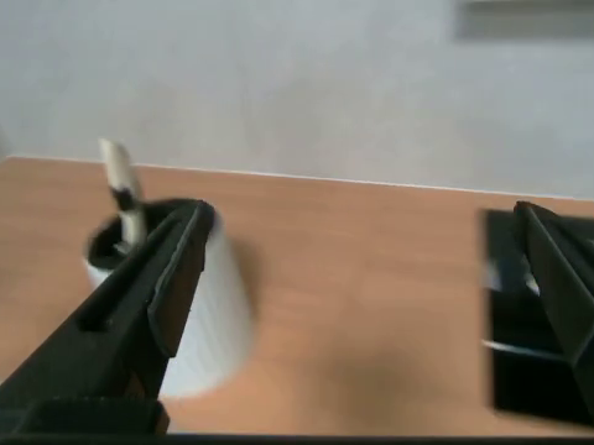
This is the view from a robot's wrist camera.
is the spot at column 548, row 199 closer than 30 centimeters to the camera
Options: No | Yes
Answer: No
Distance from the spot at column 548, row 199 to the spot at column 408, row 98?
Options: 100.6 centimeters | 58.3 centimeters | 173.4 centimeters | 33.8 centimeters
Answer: 33.8 centimeters
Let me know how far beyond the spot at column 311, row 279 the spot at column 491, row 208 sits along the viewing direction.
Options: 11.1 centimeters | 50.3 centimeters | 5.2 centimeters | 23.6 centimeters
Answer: 11.1 centimeters
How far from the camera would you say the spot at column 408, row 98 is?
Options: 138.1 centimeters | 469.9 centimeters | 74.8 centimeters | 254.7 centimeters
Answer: 74.8 centimeters
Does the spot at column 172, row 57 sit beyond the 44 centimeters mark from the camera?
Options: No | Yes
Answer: Yes
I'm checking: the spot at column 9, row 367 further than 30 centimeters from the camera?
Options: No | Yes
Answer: Yes
